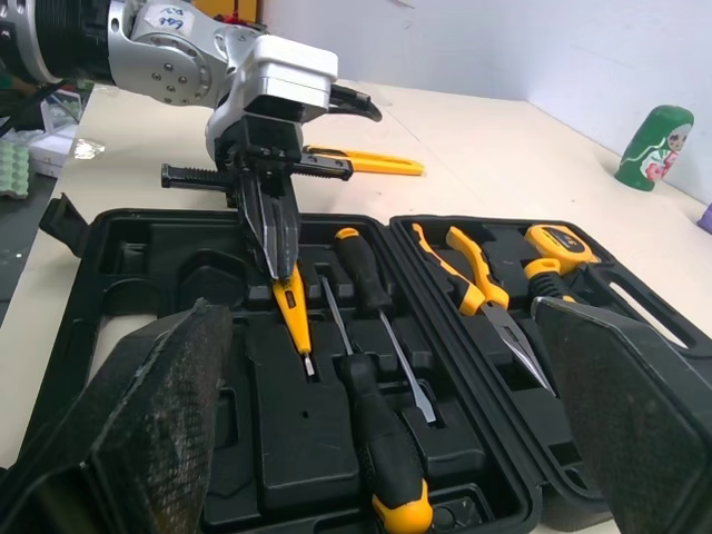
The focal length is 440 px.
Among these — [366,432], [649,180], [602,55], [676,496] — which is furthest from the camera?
[602,55]

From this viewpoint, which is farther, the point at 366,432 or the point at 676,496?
the point at 366,432

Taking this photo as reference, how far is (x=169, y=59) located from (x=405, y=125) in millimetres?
397

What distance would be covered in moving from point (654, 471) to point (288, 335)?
0.605ft

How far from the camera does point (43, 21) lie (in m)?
0.263

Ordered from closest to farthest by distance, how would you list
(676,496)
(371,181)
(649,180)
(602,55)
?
(676,496) → (371,181) → (649,180) → (602,55)

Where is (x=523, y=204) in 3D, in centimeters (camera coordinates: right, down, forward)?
(18.4, -6.9, 48.2)

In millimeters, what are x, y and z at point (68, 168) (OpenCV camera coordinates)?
(-231, -79, 347)

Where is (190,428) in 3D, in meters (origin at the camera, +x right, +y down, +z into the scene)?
(-0.028, 0.027, 0.072)

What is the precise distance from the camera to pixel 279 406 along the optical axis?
193mm

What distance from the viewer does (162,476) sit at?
0.062 metres

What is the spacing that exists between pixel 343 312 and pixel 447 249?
12.6 centimetres

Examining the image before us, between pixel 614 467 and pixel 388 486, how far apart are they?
0.114 meters

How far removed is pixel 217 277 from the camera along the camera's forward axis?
0.266 meters

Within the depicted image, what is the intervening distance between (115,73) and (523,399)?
1.049 ft

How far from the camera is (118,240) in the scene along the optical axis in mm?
272

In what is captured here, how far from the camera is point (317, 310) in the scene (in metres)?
0.261

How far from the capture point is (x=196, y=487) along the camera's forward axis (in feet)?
0.241

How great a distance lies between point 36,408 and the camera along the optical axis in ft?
0.540

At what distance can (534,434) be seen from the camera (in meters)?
0.199

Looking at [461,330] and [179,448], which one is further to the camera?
[461,330]

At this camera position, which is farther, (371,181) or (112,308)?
(371,181)

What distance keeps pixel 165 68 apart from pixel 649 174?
608 millimetres
